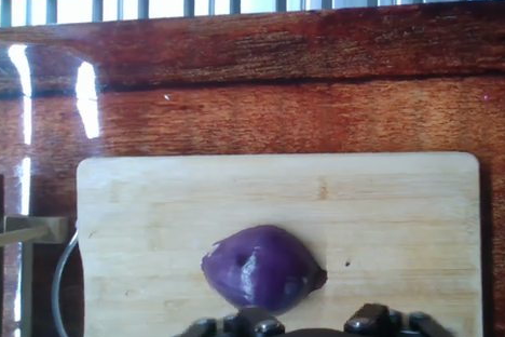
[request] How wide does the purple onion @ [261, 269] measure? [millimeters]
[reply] 73 millimeters
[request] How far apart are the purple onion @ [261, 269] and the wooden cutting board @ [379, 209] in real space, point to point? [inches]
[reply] 4.3 inches
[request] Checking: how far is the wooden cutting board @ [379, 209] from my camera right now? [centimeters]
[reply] 40.6 centimeters
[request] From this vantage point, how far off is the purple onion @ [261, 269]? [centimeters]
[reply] 37.5 centimeters
